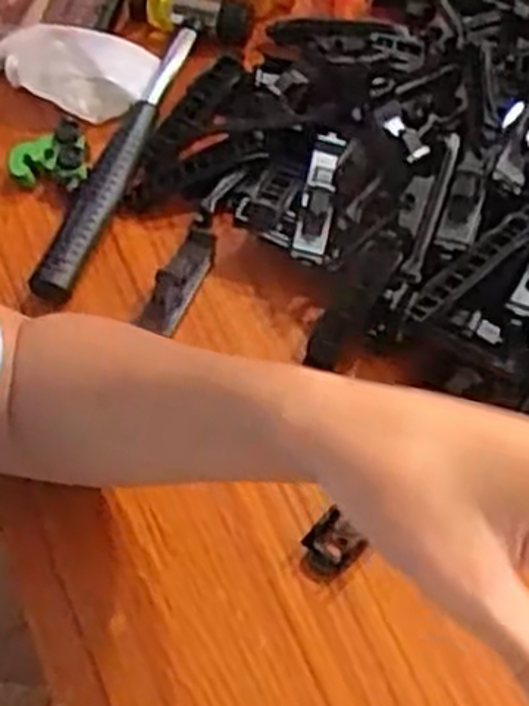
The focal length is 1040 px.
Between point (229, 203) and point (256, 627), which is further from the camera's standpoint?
point (229, 203)

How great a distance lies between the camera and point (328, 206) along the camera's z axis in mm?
523

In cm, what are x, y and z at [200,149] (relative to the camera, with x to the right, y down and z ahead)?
(-3.4, -10.9, 56.8)

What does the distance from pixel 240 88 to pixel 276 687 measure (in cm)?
31.8

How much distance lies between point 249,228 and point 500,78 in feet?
0.493

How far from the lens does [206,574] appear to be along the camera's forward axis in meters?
0.455

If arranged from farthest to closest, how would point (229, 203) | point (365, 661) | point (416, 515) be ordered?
point (229, 203) > point (365, 661) > point (416, 515)

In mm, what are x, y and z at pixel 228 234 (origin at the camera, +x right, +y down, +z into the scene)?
(-18, -61, 548)

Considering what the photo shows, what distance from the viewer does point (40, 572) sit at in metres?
0.455

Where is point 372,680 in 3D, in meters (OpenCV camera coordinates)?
(0.044, 0.134, 0.422)

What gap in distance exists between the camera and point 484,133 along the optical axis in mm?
500

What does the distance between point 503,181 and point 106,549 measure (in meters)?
0.249

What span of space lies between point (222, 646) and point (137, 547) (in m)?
0.059

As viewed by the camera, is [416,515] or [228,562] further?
[228,562]

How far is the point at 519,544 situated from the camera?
0.866 ft

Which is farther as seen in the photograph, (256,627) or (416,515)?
(256,627)

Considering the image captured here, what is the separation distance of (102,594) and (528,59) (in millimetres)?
333

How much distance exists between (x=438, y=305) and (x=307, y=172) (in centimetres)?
11.2

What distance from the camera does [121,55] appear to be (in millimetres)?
592

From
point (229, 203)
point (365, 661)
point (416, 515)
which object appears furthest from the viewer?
point (229, 203)

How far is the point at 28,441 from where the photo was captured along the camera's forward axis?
1.368 feet

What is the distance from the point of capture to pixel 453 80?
0.546 m

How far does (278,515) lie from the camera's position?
46.4cm
